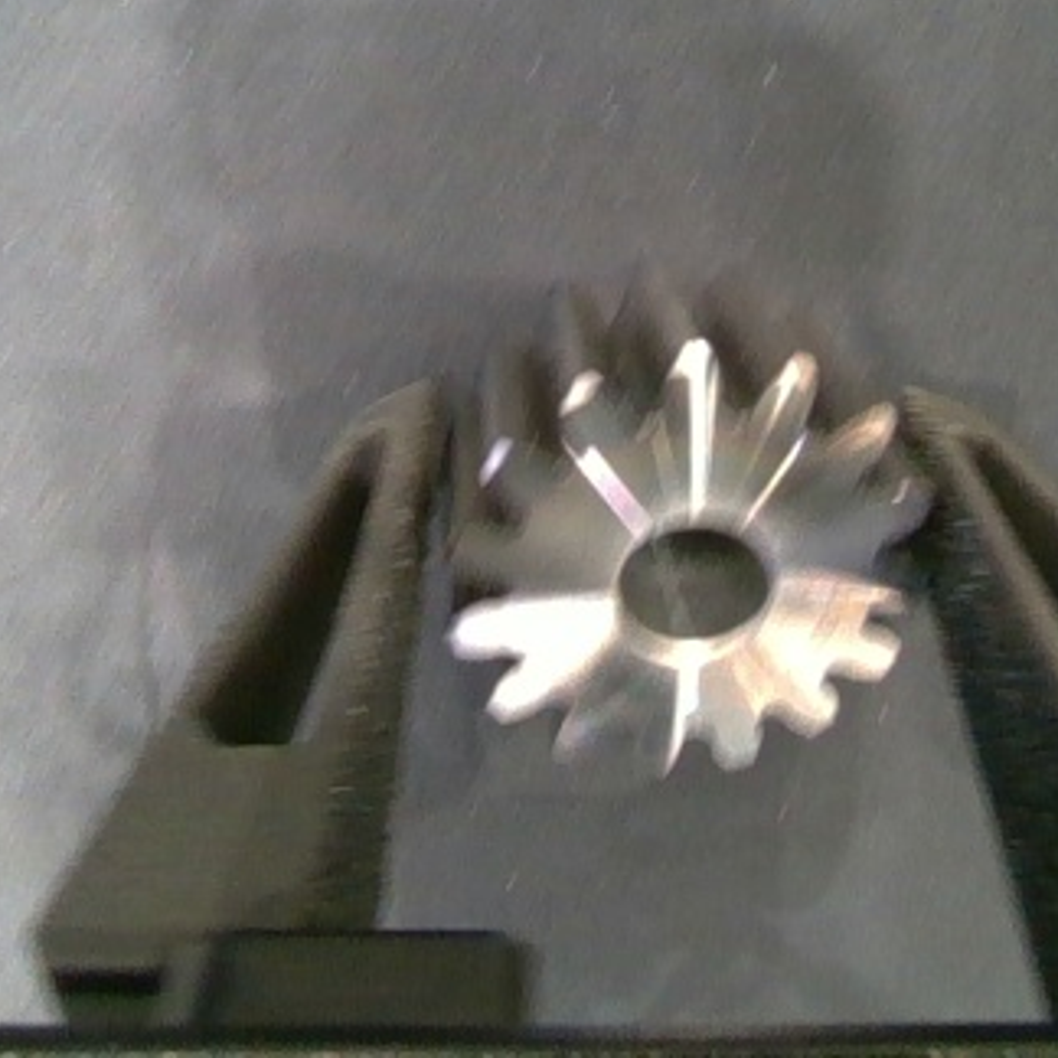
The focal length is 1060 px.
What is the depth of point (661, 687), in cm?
10.4
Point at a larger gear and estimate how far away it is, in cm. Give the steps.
Location: (693, 602)
Endpoints: (508, 525), (894, 590)
Apparent span = sqrt((894 - 508)**2 + (590 - 525)**2) = 391 px
Real span ~ 3.8 cm
Distance = focal length * real span / apparent span = 1060 * 3.8 / 391 = 10.3 cm
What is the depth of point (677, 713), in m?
0.106
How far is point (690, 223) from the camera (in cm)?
11.9
